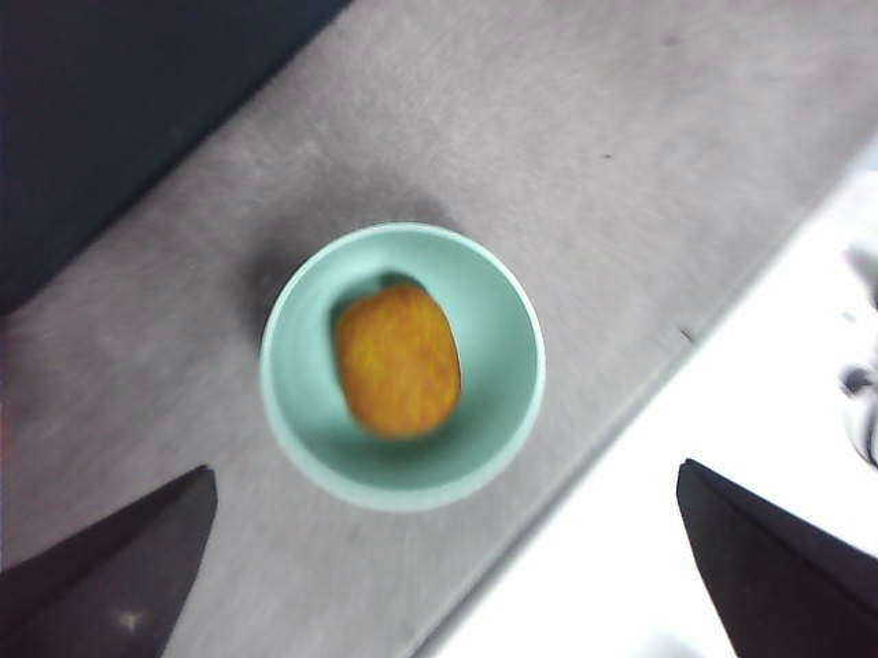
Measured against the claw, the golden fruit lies left.
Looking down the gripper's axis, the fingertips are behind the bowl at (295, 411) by 5 in.
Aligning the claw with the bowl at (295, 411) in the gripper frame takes 3 in to the left and 2 in down.
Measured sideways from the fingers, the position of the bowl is 3 in to the left.
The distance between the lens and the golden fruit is 11 in.
